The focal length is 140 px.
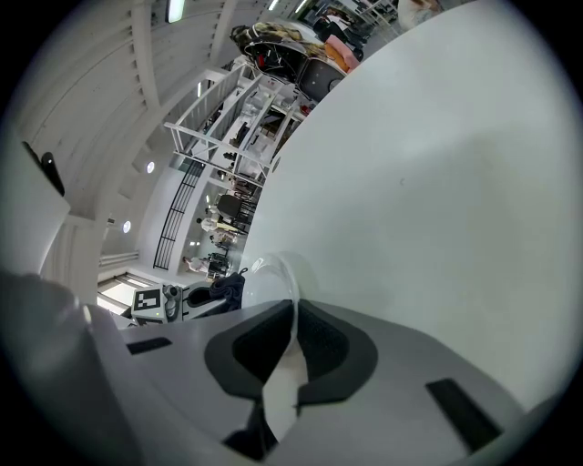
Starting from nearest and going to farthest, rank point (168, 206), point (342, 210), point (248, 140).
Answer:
1. point (342, 210)
2. point (248, 140)
3. point (168, 206)

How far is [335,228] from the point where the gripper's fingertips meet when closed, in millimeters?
81

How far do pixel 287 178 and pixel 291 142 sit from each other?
0.514 feet

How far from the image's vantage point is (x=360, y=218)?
115mm

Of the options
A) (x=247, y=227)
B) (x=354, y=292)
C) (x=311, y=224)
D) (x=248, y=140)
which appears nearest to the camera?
(x=354, y=292)

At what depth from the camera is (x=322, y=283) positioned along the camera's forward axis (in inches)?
5.08

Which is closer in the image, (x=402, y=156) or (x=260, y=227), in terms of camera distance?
(x=402, y=156)

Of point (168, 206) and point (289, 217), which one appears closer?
point (289, 217)

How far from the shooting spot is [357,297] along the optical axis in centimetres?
9.6

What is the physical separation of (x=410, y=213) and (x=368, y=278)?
0.056 metres

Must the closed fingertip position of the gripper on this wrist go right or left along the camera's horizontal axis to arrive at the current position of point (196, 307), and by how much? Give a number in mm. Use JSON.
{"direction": "left", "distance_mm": 173}

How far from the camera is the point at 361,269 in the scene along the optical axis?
100mm

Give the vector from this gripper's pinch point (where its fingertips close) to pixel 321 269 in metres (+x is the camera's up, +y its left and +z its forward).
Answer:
(0.015, -0.034, 0.030)

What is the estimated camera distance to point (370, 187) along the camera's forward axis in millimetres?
113

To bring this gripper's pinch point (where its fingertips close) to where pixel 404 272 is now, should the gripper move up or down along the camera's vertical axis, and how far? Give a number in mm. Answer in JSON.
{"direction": "up", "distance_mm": 27}

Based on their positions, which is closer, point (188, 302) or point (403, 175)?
point (403, 175)

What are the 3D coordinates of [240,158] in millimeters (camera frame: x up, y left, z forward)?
(1009, 737, 1671)

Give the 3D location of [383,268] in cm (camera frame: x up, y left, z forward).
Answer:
(-2.5, -6.3, 8.5)

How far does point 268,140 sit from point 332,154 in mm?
1956

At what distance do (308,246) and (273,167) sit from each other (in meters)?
0.373

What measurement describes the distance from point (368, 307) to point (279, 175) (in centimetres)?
34.9

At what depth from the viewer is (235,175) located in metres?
1.952

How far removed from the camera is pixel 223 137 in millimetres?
1887

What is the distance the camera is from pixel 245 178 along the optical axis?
203.7cm

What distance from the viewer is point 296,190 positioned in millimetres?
237

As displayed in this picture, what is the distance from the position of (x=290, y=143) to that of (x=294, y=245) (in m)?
0.328

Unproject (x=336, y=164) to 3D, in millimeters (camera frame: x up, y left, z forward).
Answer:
(88, -55, 162)
